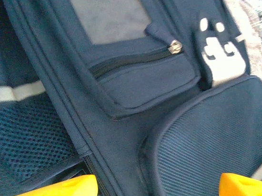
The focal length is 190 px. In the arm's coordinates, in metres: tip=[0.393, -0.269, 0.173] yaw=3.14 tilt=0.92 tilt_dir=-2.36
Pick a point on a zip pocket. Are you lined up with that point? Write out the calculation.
Zip pocket: at (143, 71)
Where the gripper would land if lowered straight down: (100, 169)
Error right in the image: about 0.032 m
Error up in the image: about 0.080 m
Image right, in the arm's axes = (cos(yaw), sin(yaw)) = (cos(3.14), sin(3.14)) = (-1.000, 0.002)
Image up, in the arm's axes = (-sin(yaw), cos(yaw)) = (-0.002, -1.000)
Move = error right * image right + error up * image up = 0.032 * (-1.000, 0.002) + 0.080 * (-0.002, -1.000) = (-0.032, -0.080) m
Goal = tip + move = (0.393, -0.269) + (-0.032, -0.080) = (0.361, -0.349) m
Length of the move = sqrt((-0.032)^2 + (-0.080)^2) = 0.086 m
Lined up (within 0.02 m)? 0.086 >= 0.02, so no
